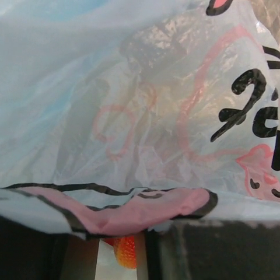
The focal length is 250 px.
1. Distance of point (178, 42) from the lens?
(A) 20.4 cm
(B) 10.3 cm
A
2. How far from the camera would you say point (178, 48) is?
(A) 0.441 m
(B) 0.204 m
B
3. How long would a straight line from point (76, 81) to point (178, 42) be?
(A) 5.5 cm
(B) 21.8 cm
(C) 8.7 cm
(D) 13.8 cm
C
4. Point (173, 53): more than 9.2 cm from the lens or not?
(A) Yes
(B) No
A
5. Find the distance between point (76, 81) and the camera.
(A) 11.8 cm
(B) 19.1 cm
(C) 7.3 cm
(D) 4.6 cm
B
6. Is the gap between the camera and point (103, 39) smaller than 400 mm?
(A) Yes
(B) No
A
